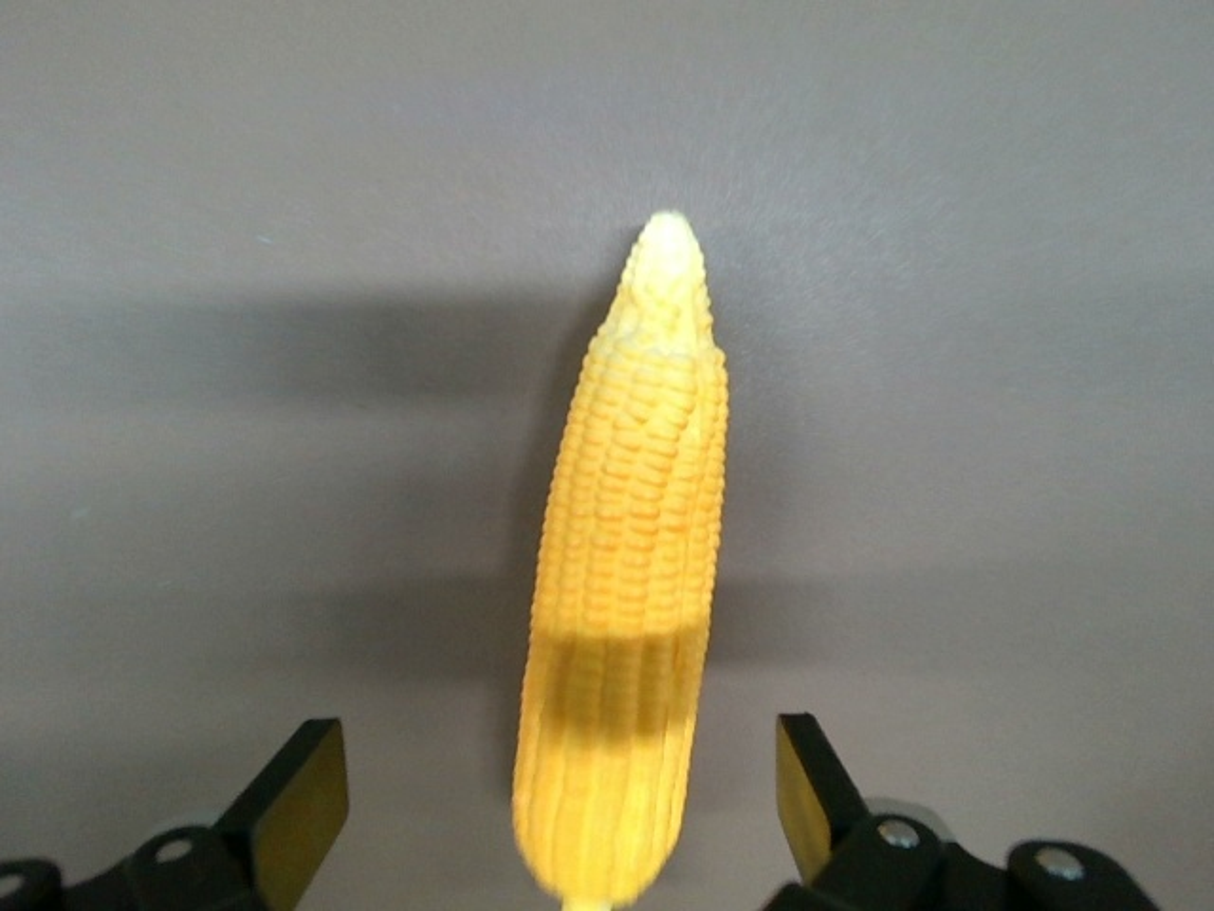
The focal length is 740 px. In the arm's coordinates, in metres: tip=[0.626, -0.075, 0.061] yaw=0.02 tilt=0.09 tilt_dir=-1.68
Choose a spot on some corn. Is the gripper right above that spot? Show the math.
Corn: at (626, 574)
Going straight down, the gripper lands at: (569, 675)
Error right in the picture ≈ 0.016 m
Error up in the picture ≈ 0.027 m
Picture right, in the arm's axes = (cos(yaw), sin(yaw)) = (cos(0.02), sin(0.02)) = (1.000, 0.020)
Picture up, in the arm's axes = (-sin(yaw), cos(yaw)) = (-0.020, 1.000)
Move = error right × picture right + error up × picture up = 0.016 × (1.000, 0.020) + 0.027 × (-0.020, 1.000) = (0.015, 0.027) m
New position = tip + move = (0.626, -0.075) + (0.015, 0.027) = (0.641, -0.048) m
Length of the move = √(0.015² + 0.027²) = 0.031 m
Lined up (within 0.02 m)? 0.031 ≥ 0.02, so no
